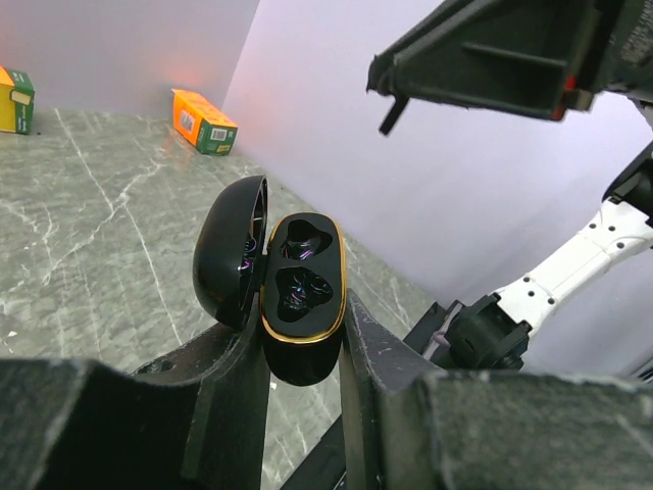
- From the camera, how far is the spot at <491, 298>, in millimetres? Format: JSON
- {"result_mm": 469}
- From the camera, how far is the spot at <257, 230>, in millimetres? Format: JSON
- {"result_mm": 116}
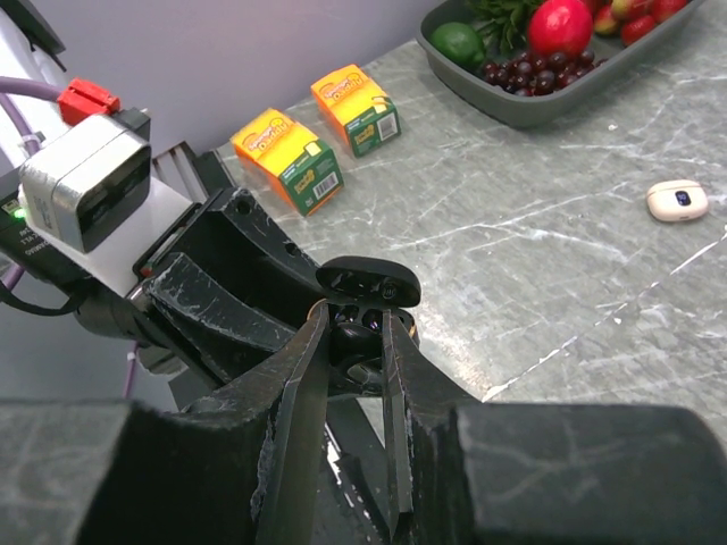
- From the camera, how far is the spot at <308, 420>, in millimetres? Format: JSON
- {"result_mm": 108}
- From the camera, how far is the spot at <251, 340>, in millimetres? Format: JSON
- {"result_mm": 202}
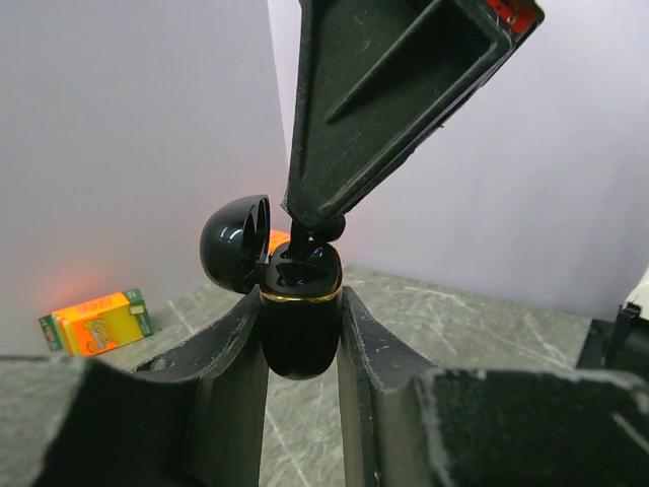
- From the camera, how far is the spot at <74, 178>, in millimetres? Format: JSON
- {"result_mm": 661}
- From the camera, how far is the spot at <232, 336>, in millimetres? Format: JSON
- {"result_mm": 94}
